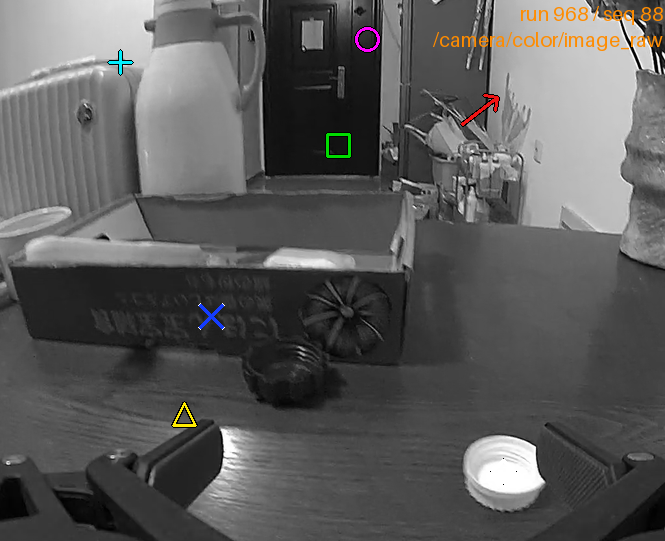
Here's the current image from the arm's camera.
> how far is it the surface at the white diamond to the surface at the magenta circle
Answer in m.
4.58
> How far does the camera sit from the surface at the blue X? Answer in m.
0.32
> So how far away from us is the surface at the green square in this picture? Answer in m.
4.57
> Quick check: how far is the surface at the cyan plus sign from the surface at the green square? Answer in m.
4.09
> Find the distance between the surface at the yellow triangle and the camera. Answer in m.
0.27
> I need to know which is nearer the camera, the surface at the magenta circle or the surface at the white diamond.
surface at the white diamond
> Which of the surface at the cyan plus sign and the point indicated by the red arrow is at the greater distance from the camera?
point indicated by the red arrow
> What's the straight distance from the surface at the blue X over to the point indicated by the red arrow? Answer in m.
2.59
